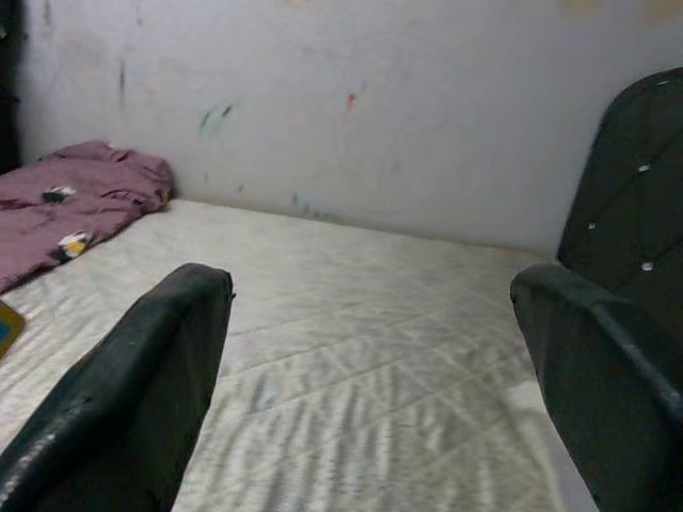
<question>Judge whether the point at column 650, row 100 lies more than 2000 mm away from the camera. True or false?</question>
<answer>False.</answer>
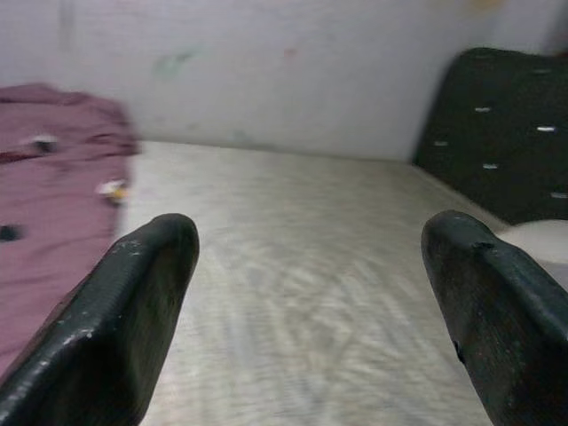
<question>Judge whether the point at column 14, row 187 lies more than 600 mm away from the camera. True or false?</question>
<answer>True.</answer>
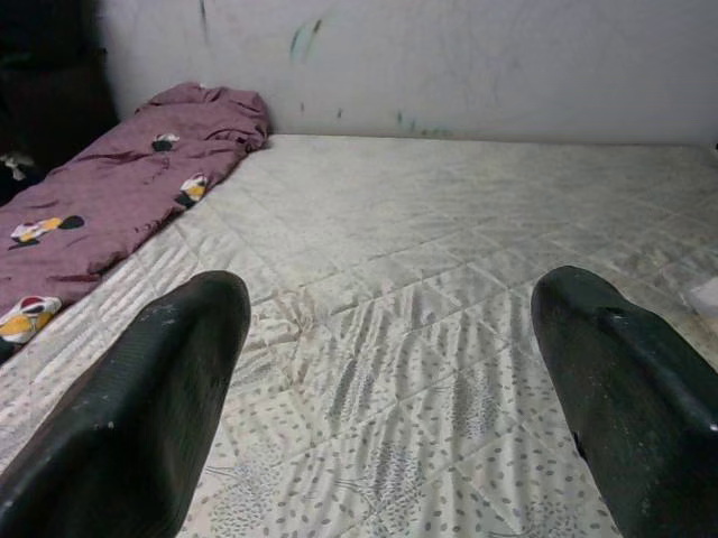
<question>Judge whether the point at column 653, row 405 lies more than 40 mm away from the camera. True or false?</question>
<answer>True.</answer>
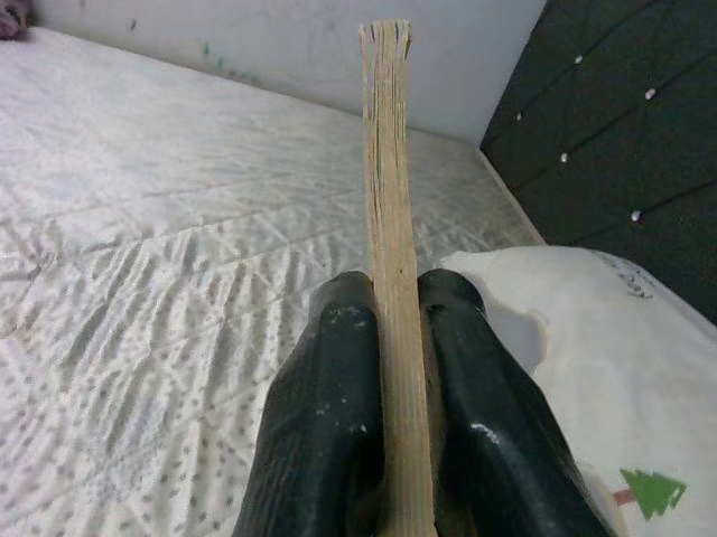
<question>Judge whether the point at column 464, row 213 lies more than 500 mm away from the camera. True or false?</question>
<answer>True.</answer>
